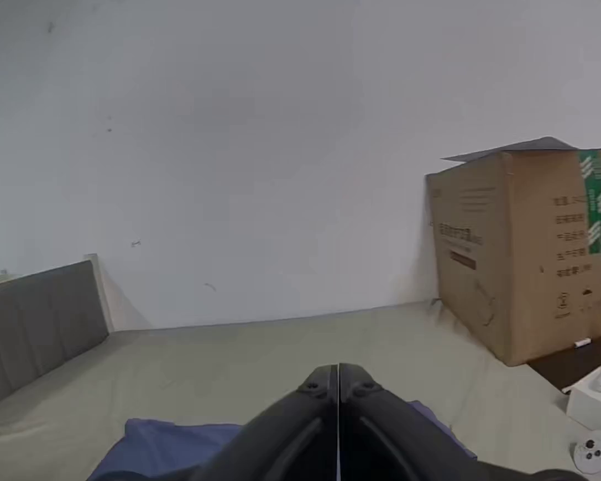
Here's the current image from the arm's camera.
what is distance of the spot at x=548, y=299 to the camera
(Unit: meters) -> approx. 0.557m
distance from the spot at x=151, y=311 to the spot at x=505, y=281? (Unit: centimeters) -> approx. 138.6cm
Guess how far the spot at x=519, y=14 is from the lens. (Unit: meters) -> approx. 0.993m
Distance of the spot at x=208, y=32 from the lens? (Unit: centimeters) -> approx. 118.2cm
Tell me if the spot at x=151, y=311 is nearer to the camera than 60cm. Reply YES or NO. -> NO
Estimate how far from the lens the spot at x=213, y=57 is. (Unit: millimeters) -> approx. 1191mm
